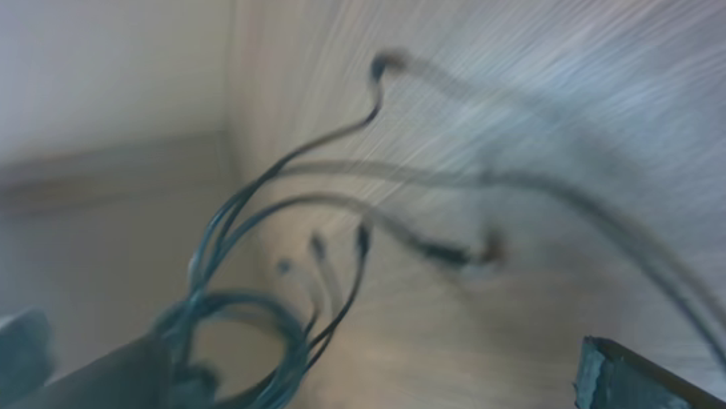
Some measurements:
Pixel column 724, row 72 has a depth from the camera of 12.4 cm.
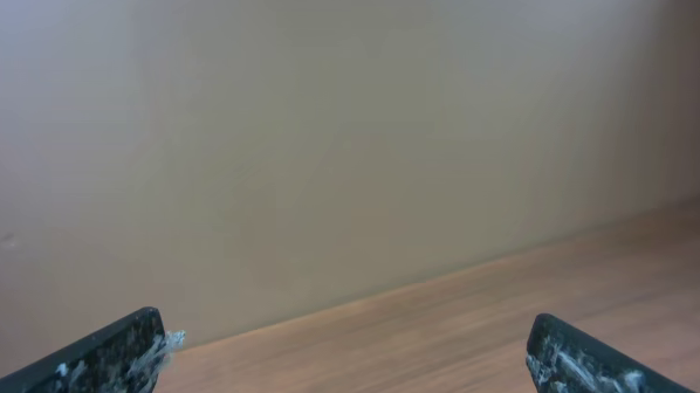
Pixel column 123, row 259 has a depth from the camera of 58.5 cm.
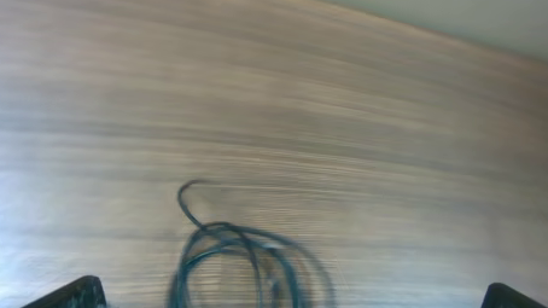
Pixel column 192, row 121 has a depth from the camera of 40.0 cm.
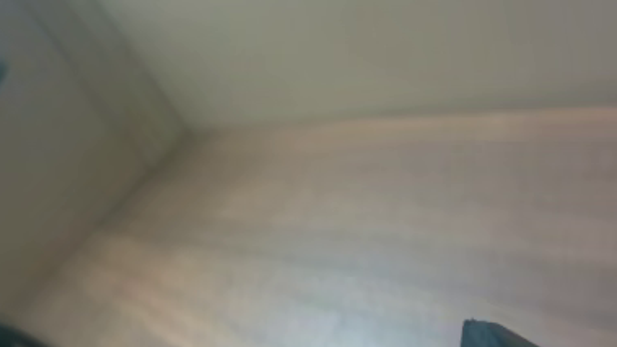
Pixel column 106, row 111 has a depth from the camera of 94.6 cm.
